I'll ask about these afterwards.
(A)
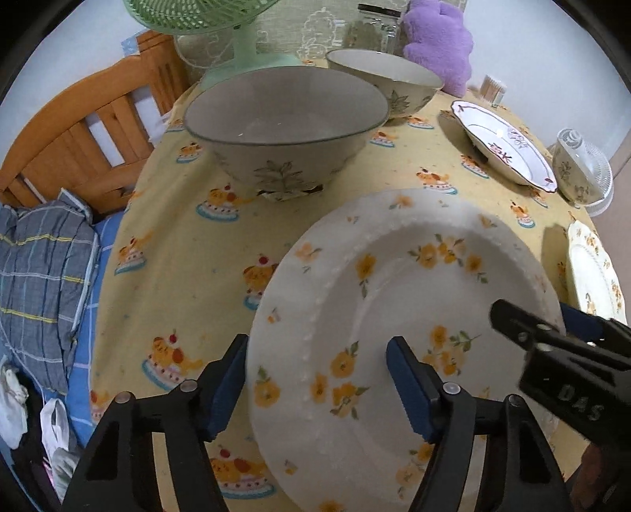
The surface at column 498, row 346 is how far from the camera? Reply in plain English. About 122 millimetres from the camera.
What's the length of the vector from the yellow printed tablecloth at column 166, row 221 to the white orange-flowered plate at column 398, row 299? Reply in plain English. Just about 171 millimetres.
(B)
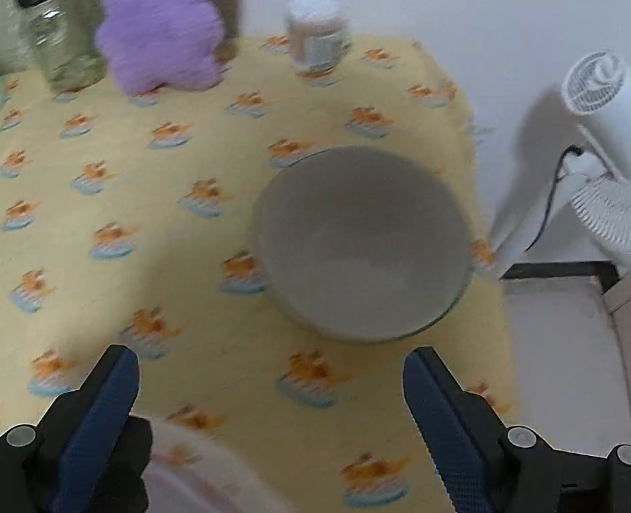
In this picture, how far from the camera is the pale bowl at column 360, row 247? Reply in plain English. 274 millimetres, roughly.
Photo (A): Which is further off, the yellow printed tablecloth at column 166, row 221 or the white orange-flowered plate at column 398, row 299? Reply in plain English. The yellow printed tablecloth lies farther out.
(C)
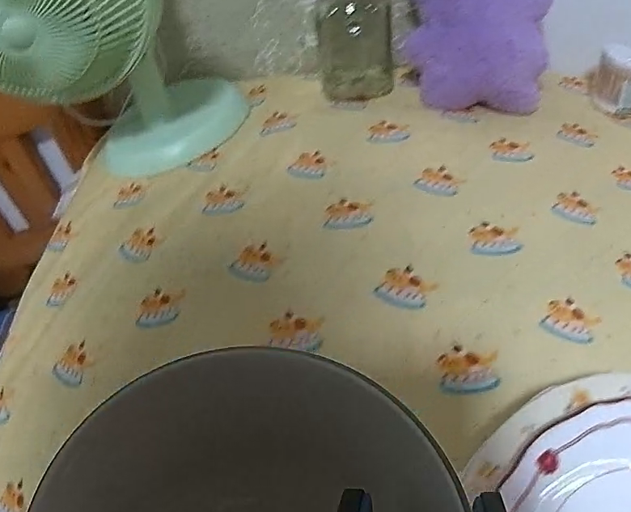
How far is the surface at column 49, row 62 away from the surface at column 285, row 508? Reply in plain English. Estimated: 395 millimetres.
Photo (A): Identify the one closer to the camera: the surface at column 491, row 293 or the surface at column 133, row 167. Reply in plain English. The nearer one is the surface at column 491, row 293.
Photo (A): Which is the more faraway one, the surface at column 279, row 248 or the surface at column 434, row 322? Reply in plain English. The surface at column 279, row 248 is further away.
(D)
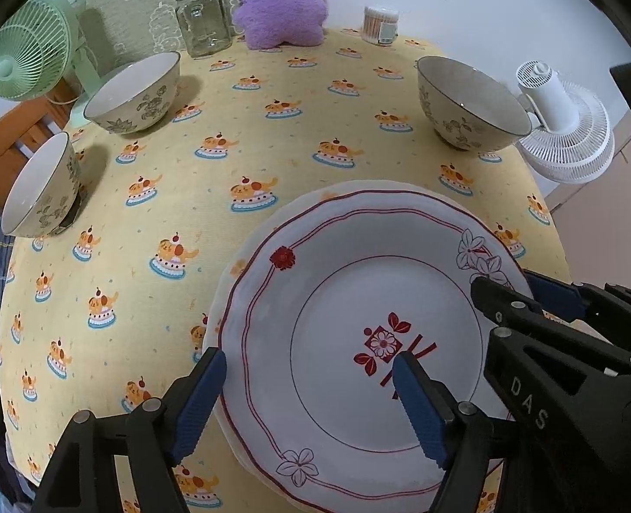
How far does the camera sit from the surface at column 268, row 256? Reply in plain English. Roughly 137 millimetres.
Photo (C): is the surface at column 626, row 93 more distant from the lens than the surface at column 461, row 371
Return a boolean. true
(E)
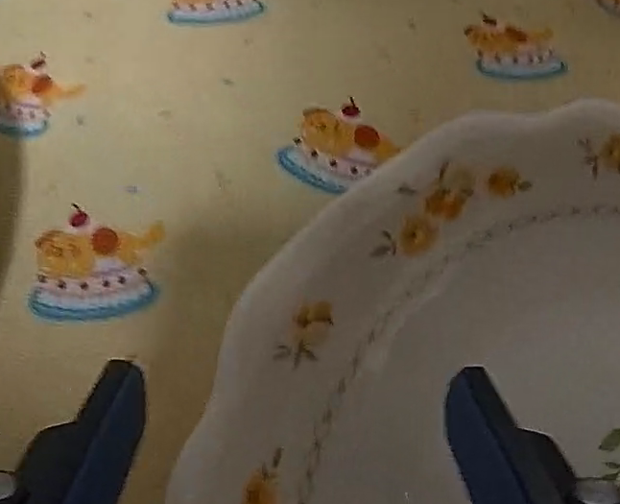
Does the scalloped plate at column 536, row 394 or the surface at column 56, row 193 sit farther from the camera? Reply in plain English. That's the surface at column 56, row 193.
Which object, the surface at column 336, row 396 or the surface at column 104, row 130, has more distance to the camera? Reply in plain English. Farther: the surface at column 104, row 130
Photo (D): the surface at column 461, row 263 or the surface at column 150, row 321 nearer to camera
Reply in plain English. The nearer one is the surface at column 461, row 263.
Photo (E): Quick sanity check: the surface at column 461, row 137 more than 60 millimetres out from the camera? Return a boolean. true
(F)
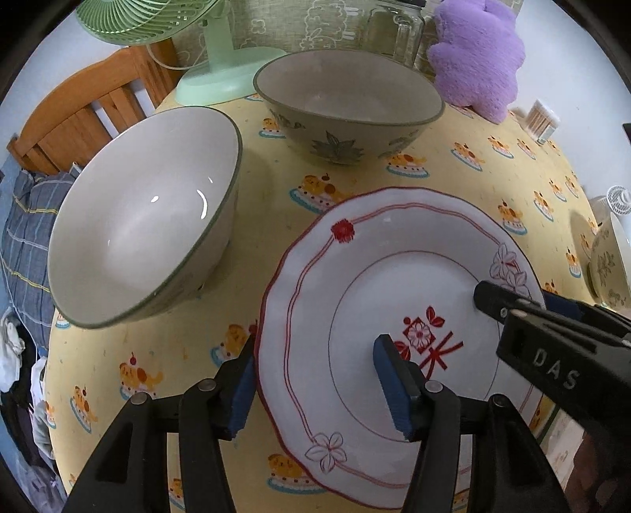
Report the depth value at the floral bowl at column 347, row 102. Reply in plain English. Somewhere near 160 millimetres.
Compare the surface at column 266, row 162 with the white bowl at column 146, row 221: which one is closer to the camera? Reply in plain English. I'd say the white bowl at column 146, row 221.
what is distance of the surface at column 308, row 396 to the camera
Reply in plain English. Depth: 100 millimetres.
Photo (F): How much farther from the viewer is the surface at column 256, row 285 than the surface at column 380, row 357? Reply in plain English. It's 32 millimetres farther away.
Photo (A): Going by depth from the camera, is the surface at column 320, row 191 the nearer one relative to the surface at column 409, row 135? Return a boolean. true
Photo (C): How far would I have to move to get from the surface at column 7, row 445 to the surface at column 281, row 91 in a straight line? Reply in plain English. Somewhere around 446 millimetres.
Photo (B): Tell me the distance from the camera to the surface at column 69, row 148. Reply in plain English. I'd say 352 millimetres.
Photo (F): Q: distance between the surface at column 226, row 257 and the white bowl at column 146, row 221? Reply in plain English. The distance is about 71 millimetres.
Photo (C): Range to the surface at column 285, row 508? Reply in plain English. The camera is 135 millimetres from the surface at column 285, row 508.
